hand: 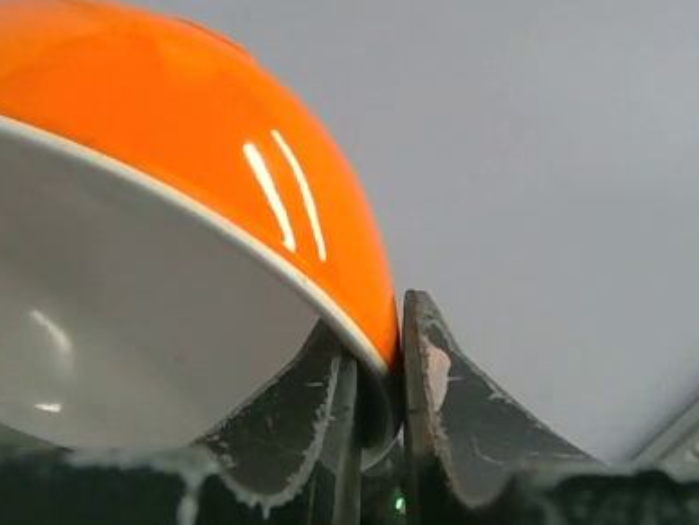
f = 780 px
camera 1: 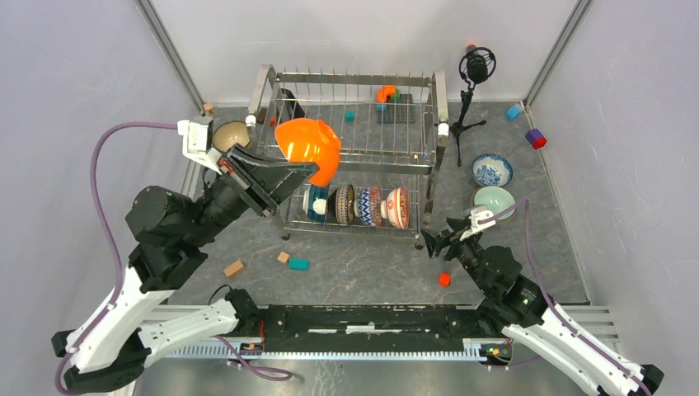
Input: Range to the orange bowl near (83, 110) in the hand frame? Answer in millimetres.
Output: 92 mm
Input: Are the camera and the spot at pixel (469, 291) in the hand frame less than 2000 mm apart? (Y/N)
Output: Y
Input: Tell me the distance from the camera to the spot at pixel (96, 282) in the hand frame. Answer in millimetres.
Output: 177 mm
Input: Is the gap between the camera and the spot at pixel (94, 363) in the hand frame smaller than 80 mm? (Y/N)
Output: N
